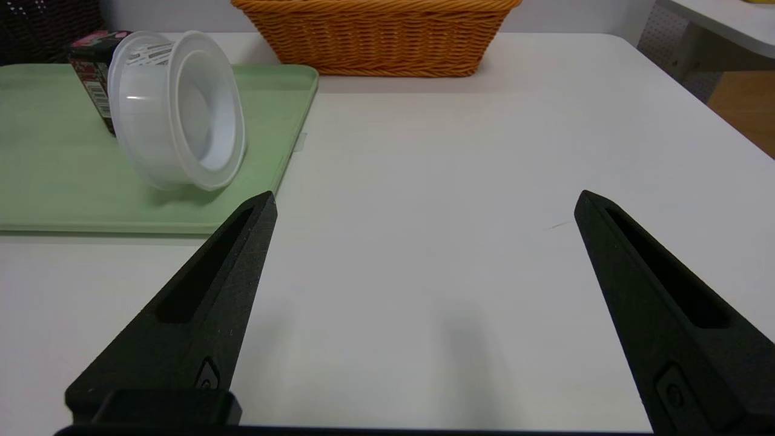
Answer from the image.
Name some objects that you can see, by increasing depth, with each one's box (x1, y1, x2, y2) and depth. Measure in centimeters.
black box: [67, 30, 131, 135]; 30.0 cm
green tray: [0, 64, 318, 235]; 31.7 cm
orange wicker basket: [231, 0, 521, 77]; 40.6 cm

